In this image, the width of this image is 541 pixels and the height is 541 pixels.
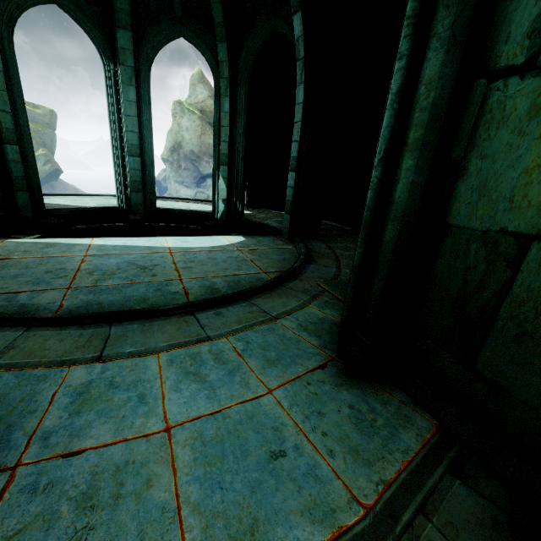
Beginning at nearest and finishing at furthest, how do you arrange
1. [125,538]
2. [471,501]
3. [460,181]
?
[125,538], [471,501], [460,181]

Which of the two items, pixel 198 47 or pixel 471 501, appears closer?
pixel 471 501

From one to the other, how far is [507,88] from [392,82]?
2.65 ft

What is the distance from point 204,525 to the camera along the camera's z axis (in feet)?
4.93

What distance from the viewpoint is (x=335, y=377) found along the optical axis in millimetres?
2703

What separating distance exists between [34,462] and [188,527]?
109 cm

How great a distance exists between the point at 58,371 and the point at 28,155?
852 centimetres

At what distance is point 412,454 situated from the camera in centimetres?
201

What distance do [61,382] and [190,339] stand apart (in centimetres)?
117

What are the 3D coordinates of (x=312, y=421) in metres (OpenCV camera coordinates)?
(0.34, 1.23, 2.20)

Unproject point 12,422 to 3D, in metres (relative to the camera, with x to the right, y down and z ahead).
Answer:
(-1.87, 1.10, 1.96)

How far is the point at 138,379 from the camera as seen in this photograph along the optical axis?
245cm

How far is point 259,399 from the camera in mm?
2357

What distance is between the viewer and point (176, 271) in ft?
16.6

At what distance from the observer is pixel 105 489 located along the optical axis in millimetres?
1621

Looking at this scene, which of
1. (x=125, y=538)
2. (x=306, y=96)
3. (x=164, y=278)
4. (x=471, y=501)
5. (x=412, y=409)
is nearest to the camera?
(x=125, y=538)

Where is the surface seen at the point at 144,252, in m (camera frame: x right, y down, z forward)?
(-2.77, -0.40, 5.93)

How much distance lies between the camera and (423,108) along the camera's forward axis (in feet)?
6.86

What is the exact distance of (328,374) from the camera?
8.95 feet

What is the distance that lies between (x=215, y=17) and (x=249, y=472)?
10613 millimetres

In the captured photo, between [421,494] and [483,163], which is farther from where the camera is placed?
[483,163]

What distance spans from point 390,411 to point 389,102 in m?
2.68
